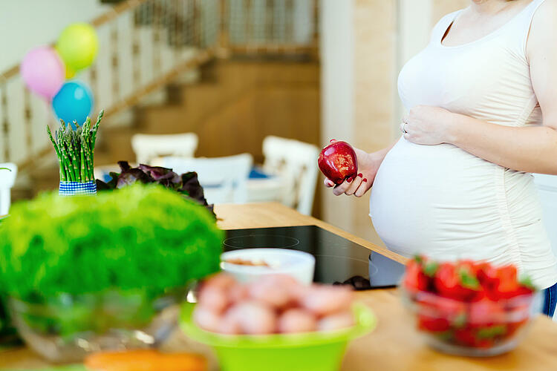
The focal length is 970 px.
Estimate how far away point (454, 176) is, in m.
1.979
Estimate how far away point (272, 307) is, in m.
1.207
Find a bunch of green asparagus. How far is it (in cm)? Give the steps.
Position in the image: (76, 149)
Edge pixels: (73, 181), (77, 123)
Size in pixels = √((77 - 73)² + (181 - 123)²) = 58 px
Actual size ≈ 11.7 cm
Distance from the camera = focal length · actual size / size in pixels = 970 · 11.7 / 58 = 195.7 cm
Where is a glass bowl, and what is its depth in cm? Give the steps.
Position in the image: (94, 322)
Edge pixels: (17, 328), (176, 316)
Size in pixels = √((176 - 17)² + (328 - 316)²) = 159 px
Actual size ≈ 21.1 cm
Distance from the camera = focal length · actual size / size in pixels = 970 · 21.1 / 159 = 128.7 cm
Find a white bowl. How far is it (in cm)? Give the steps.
Position in the image: (275, 262)
Edge pixels: (220, 263), (314, 266)
Size in pixels = √((314 - 220)² + (266 - 263)²) = 94 px
Actual size ≈ 14.2 cm
Distance from the camera = focal length · actual size / size in pixels = 970 · 14.2 / 94 = 146.5 cm
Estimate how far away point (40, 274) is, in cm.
124.5
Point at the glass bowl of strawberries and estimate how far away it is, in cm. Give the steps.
Position in the image: (468, 306)
Edge pixels: (400, 288), (529, 320)
Size in pixels = √((529 - 400)² + (320 - 288)²) = 133 px
Actual size ≈ 18.0 cm
Distance from the camera = focal length · actual size / size in pixels = 970 · 18.0 / 133 = 131.3 cm
